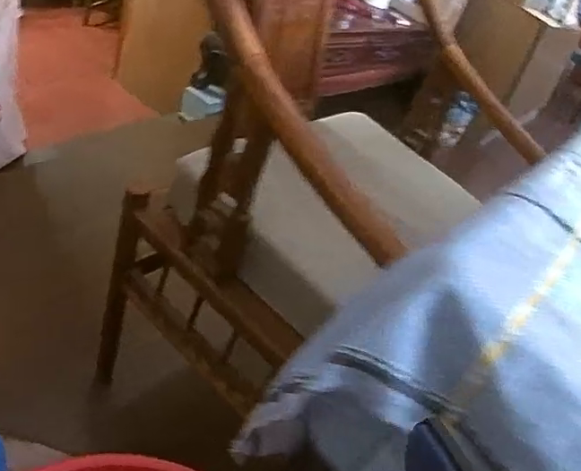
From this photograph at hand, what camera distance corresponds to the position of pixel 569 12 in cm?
298.1

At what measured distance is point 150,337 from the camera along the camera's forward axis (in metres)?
1.096

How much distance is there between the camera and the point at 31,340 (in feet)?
3.240

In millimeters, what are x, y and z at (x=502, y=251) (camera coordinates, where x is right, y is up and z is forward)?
(98, -6, 240)

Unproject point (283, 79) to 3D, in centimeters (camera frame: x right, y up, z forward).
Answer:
(-0.6, 24.8, 85.2)

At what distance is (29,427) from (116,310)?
0.900 feet

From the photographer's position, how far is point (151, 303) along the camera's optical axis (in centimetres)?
77.2

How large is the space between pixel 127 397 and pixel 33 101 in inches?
56.33

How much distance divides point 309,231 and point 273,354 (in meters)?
0.154

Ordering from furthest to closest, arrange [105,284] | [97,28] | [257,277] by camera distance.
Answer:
[97,28], [105,284], [257,277]

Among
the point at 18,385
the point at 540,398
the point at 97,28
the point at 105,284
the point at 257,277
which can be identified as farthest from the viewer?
the point at 97,28

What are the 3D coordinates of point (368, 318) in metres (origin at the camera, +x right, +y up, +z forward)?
(0.031, -0.033, 0.217)

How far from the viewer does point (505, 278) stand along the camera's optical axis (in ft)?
0.733

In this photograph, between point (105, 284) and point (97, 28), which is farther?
point (97, 28)

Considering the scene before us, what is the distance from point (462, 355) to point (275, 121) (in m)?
0.364

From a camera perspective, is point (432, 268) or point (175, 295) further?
point (175, 295)

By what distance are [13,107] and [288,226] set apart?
1.149m

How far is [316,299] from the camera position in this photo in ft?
1.990

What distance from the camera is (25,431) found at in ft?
2.732

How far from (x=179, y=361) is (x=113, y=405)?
0.581 feet

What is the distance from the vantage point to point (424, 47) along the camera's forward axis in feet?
7.431

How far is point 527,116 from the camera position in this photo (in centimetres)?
280.5

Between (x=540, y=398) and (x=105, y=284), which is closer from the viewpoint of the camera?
(x=540, y=398)
